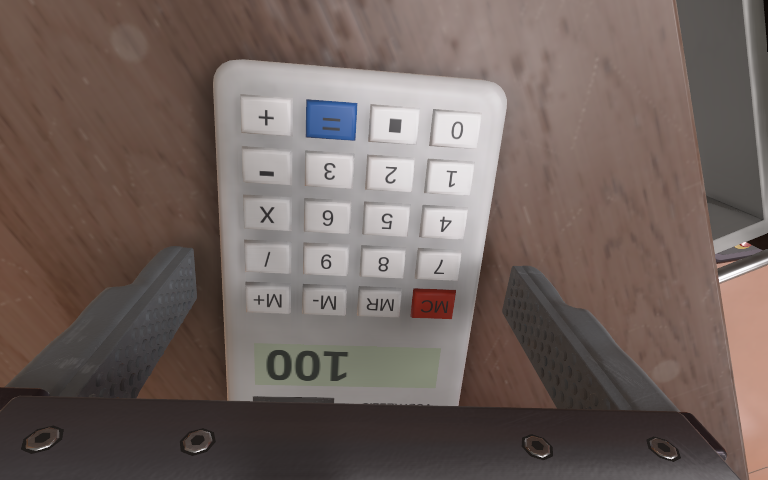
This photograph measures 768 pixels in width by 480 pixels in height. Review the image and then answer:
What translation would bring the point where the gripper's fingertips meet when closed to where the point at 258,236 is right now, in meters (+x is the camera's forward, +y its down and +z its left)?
(0.004, -0.016, 0.036)

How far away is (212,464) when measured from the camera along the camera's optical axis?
6.2 cm

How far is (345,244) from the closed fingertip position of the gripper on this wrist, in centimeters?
1.6

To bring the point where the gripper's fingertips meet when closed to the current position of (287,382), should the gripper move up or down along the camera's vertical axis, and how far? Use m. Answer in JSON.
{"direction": "down", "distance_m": 0.044}

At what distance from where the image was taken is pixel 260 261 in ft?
0.549

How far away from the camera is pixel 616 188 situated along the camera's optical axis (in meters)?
0.185

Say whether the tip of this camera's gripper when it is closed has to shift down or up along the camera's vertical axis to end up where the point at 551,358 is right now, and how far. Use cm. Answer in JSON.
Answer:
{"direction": "down", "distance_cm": 1.9}

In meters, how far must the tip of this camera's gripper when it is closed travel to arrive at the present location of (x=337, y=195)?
0.032

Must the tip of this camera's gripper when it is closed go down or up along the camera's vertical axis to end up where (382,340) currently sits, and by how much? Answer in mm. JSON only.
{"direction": "down", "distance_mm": 26}

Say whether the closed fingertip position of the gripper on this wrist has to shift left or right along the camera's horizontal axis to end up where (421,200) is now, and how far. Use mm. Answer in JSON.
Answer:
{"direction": "right", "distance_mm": 24}

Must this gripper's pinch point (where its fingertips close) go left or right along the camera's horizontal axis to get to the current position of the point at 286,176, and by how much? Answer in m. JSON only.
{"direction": "left", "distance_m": 0.024}

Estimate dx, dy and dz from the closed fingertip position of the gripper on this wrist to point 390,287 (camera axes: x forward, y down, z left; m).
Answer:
(0.014, 0.004, -0.013)

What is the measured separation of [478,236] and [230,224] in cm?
9.2

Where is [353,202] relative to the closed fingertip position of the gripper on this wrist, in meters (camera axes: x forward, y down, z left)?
(0.002, -0.028, 0.001)

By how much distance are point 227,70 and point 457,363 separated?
14.2 centimetres

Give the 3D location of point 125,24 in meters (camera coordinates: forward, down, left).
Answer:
(0.151, -0.071, 0.086)

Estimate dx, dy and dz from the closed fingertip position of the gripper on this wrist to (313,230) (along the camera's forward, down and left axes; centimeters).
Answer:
(0.2, -1.8, 1.6)

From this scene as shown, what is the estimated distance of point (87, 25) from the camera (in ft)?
0.492

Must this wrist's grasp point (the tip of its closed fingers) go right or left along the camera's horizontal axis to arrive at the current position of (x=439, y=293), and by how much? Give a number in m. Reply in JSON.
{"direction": "right", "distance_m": 0.032}

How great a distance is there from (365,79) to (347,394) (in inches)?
4.99
